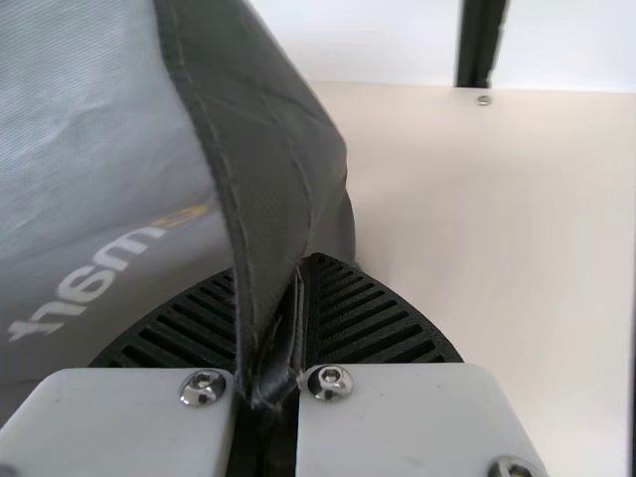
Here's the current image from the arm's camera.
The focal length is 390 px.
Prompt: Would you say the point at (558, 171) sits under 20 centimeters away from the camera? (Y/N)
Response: N

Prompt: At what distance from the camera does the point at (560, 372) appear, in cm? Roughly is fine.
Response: 36

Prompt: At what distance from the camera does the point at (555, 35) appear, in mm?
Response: 383

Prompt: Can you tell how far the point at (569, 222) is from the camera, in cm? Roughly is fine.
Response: 40

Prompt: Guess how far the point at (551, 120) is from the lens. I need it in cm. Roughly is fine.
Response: 44

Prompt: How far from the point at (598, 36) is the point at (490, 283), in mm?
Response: 260

